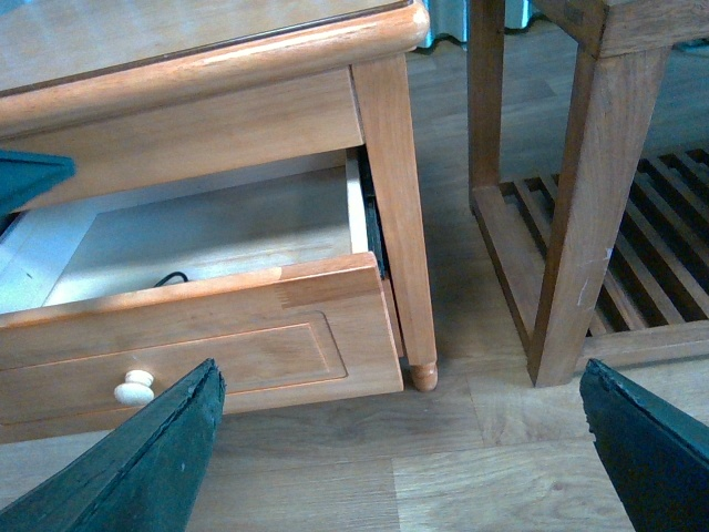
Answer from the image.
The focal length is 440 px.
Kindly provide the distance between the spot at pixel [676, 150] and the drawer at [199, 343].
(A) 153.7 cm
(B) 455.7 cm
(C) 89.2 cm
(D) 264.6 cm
(C) 89.2 cm
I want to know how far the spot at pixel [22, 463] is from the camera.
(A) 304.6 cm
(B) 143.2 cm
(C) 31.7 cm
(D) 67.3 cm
(D) 67.3 cm
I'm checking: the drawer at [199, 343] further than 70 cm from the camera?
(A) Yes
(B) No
(B) No
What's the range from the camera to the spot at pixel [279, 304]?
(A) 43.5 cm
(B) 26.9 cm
(B) 26.9 cm
